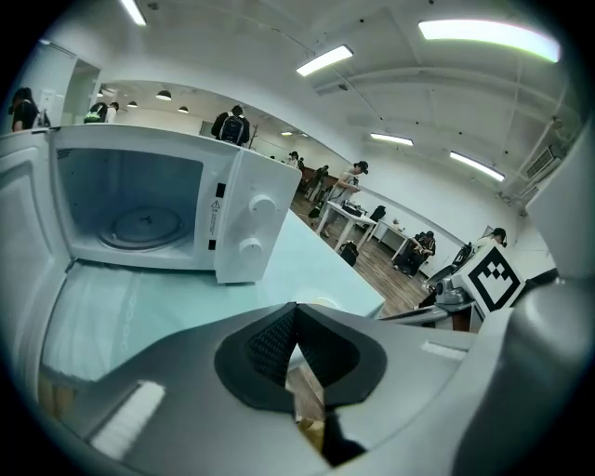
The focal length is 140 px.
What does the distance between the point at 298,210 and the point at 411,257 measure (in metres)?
3.189

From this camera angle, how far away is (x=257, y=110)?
2.829 metres

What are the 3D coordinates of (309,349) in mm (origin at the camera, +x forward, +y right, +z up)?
(84, 8, -81)

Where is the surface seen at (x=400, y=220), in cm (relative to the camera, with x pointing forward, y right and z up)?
(410.4, 344.9, 51.7)

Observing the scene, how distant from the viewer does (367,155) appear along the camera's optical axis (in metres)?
4.851

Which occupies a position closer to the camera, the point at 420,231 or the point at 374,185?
the point at 420,231

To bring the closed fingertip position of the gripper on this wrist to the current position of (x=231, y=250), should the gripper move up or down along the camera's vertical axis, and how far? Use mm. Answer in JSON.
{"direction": "up", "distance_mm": 29}

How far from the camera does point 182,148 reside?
13.5cm

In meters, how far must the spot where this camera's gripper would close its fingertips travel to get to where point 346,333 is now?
0.053

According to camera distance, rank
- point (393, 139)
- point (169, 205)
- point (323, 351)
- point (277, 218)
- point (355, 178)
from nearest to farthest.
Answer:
point (323, 351) < point (277, 218) < point (169, 205) < point (355, 178) < point (393, 139)

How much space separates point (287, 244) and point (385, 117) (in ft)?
15.410

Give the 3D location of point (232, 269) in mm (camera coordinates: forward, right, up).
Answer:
(244, -120, -62)

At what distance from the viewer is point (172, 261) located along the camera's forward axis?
0.210 meters

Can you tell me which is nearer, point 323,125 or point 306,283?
point 306,283

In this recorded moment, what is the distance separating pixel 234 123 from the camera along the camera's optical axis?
175.3 cm

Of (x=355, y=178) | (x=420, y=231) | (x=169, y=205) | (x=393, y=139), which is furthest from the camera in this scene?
(x=420, y=231)

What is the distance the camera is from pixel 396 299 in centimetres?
186.6

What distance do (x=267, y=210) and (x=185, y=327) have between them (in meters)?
0.228

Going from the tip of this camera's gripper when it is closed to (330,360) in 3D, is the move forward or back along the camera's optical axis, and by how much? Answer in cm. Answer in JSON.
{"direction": "back", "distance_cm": 4.6}

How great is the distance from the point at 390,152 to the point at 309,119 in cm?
320.4

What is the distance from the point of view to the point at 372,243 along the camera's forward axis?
400.2cm

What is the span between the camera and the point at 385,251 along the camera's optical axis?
3819 millimetres

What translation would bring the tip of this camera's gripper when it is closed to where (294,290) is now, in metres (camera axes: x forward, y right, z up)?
(0.225, -0.017, -0.082)

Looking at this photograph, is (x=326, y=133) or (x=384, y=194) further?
(x=384, y=194)

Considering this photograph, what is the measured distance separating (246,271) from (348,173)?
8.865 ft

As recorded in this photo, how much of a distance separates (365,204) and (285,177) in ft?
18.602

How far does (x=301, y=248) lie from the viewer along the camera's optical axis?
533 millimetres
